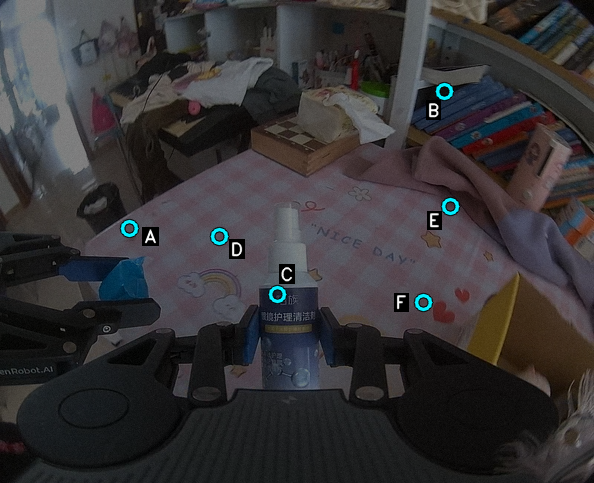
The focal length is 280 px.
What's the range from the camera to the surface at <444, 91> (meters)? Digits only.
0.470

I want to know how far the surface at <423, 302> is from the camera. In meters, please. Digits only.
0.315

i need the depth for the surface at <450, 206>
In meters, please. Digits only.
0.435

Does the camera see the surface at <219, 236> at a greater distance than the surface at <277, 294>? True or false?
true

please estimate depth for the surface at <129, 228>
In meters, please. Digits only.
0.395

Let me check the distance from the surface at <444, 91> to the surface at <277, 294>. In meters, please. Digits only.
0.616

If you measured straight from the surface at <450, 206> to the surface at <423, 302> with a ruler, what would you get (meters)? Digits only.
0.223

